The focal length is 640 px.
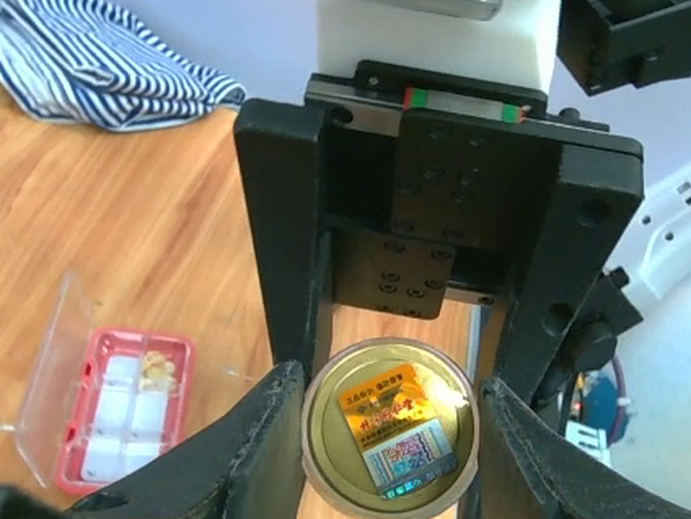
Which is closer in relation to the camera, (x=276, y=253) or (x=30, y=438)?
(x=276, y=253)

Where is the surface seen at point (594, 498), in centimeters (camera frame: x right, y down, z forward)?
(3.1, 3.0, 7.5)

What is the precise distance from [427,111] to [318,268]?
0.05 m

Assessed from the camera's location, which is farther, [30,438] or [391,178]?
[30,438]

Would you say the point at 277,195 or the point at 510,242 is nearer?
the point at 277,195

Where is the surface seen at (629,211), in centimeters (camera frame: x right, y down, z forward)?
(6.8, -1.2, 14.7)

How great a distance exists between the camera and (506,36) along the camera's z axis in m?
0.15

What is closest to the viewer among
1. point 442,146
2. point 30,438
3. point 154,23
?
point 442,146

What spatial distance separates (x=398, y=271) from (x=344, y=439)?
0.12 meters

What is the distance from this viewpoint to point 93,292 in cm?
46.9

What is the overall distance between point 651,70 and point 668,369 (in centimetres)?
44.5

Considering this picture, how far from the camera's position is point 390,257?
8.02 inches

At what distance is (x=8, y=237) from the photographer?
18.96 inches

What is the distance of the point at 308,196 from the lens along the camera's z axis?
163 millimetres

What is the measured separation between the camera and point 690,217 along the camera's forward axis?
38.2cm

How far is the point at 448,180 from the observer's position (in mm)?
170

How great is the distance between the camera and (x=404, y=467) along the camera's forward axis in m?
0.13

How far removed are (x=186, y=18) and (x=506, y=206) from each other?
618mm

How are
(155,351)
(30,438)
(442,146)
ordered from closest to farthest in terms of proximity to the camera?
(442,146) → (30,438) → (155,351)

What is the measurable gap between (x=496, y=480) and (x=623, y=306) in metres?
0.36

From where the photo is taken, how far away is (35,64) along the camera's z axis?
0.58 metres

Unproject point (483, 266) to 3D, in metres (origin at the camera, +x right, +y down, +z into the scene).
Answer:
(0.046, 0.003, 0.212)

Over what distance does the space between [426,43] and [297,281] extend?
0.07 metres
